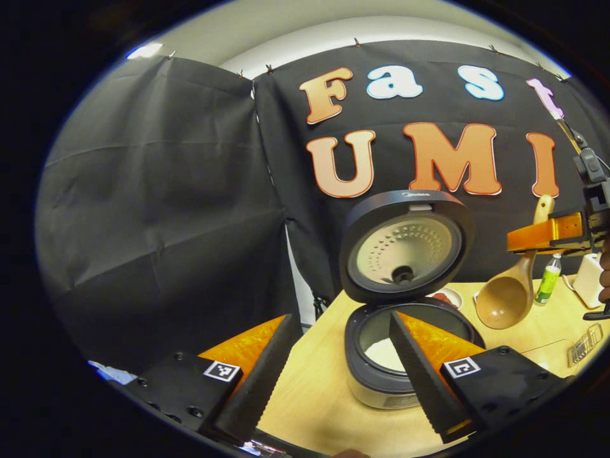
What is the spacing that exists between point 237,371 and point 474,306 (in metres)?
0.68

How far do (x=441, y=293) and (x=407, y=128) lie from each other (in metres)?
0.68

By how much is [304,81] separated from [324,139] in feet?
1.42

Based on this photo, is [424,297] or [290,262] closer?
[424,297]

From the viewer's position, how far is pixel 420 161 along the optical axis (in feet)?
1.94

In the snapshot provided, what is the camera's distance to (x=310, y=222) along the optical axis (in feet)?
3.33

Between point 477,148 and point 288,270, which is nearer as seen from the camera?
point 477,148

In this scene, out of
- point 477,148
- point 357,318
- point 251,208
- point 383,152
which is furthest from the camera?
point 251,208

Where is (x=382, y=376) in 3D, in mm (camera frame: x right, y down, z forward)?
(90, 218, 184)

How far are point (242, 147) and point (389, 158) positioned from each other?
0.63 meters

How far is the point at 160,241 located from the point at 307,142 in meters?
0.75

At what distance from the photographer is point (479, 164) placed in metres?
0.46

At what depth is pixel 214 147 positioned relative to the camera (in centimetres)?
68.6

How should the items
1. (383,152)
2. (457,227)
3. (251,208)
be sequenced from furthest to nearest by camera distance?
1. (251,208)
2. (383,152)
3. (457,227)

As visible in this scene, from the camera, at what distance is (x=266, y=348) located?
0.09 m

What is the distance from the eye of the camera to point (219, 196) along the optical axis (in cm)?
70.9

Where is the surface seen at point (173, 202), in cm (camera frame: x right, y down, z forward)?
(-41.9, -9.3, 54.0)

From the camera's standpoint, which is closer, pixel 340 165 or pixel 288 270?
pixel 340 165

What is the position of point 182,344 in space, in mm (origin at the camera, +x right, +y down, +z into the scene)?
(-448, 442, 504)

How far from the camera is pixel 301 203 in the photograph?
3.277ft

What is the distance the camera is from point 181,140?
550 mm

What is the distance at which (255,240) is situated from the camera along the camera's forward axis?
85.5 centimetres

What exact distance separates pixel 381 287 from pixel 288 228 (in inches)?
29.74
